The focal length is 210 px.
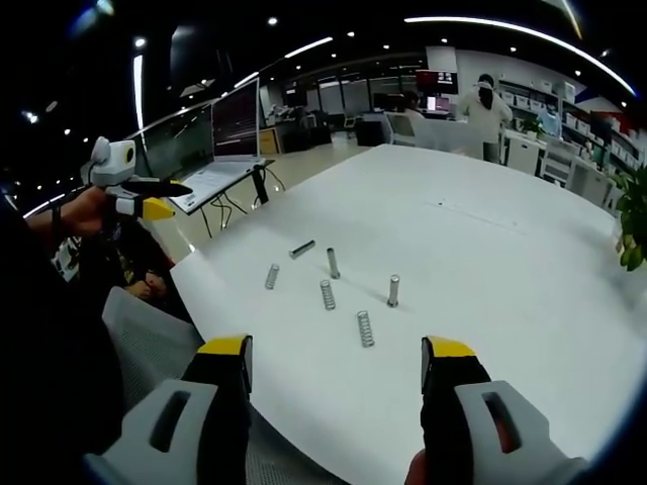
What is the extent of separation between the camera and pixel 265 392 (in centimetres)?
22.0

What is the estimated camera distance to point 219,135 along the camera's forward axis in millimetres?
623

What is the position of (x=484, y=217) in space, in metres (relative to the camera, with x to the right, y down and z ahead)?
(0.384, -0.073, 0.437)

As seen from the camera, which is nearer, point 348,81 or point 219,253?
point 219,253

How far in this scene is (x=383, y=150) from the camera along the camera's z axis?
102.3 centimetres

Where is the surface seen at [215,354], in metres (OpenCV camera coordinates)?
(-0.054, 0.050, 0.080)

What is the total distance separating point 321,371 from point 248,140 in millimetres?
586

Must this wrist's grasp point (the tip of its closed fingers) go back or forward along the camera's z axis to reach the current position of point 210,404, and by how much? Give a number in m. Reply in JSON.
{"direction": "back", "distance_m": 0.078}

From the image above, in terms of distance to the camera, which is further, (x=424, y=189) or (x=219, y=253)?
(x=424, y=189)

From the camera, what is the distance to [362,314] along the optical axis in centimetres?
29.9

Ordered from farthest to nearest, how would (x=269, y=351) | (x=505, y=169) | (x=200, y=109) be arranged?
(x=200, y=109)
(x=505, y=169)
(x=269, y=351)

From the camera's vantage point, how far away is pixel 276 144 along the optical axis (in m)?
4.648

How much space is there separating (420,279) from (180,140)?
6496mm

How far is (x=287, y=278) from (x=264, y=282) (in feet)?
0.153

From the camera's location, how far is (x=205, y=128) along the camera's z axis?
14.724ft

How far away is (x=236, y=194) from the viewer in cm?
309.1

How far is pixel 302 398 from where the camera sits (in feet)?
0.692

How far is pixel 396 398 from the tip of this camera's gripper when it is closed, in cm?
15.1

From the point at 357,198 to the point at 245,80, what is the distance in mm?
6445

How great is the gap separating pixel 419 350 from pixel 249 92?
2.249ft

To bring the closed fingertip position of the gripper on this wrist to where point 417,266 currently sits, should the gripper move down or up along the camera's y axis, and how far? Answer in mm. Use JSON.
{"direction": "up", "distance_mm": 28}

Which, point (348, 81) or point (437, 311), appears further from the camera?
point (348, 81)

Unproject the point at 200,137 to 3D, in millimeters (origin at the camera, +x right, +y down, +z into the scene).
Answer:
(-3606, -2992, 4503)

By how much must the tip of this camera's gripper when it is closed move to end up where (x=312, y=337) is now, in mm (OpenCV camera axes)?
(-31, 66, 155)

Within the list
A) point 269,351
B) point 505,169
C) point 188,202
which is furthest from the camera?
point 505,169

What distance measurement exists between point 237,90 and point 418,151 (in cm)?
87.4

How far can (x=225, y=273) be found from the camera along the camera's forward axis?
0.422 metres
